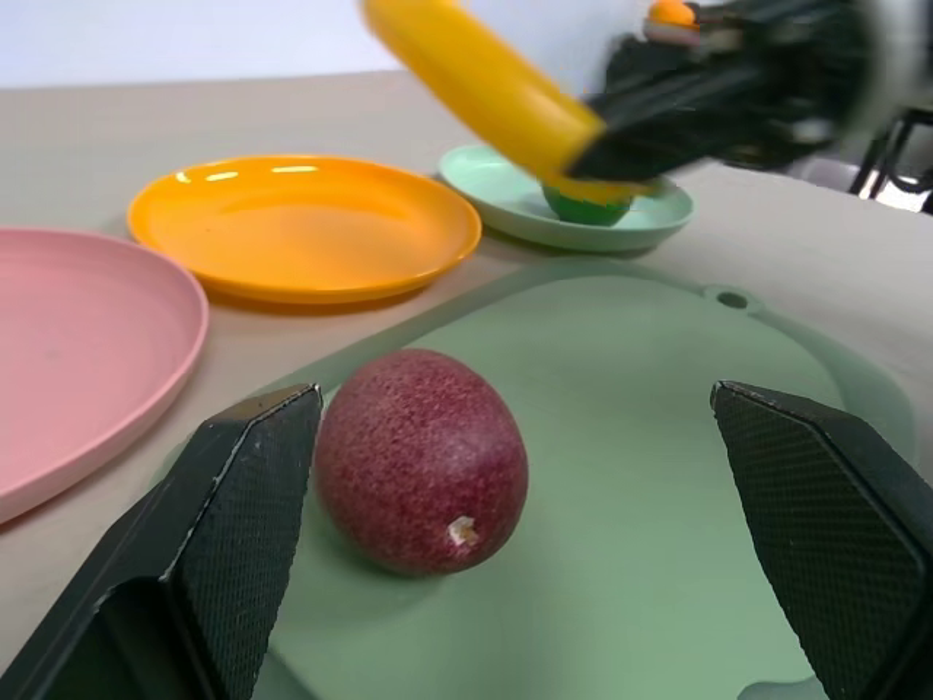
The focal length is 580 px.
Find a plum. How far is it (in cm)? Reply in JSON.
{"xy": [419, 461], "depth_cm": 14.0}
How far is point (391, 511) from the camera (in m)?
0.140
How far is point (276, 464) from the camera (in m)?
0.081
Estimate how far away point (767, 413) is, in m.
0.084
